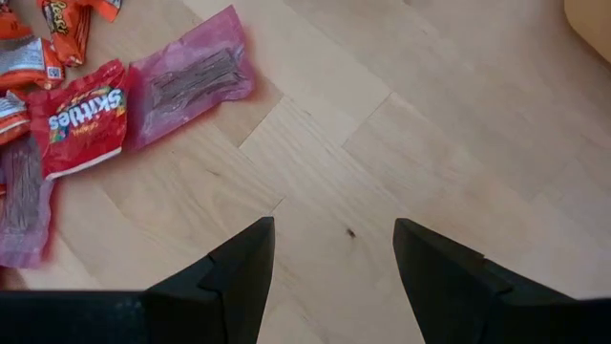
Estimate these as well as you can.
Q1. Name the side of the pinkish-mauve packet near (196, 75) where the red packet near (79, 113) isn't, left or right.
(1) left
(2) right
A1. 2

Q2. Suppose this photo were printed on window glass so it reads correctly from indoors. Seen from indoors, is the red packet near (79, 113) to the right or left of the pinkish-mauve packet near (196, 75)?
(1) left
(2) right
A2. 1

